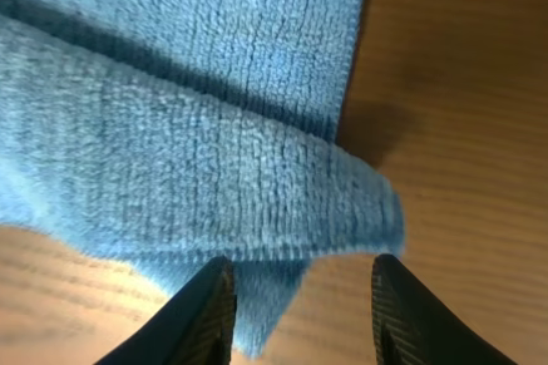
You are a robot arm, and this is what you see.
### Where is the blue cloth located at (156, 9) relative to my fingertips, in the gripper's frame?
left by 2.1 inches / up by 2.1 inches / forward by 3.2 inches

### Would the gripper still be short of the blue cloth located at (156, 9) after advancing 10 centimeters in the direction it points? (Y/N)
N

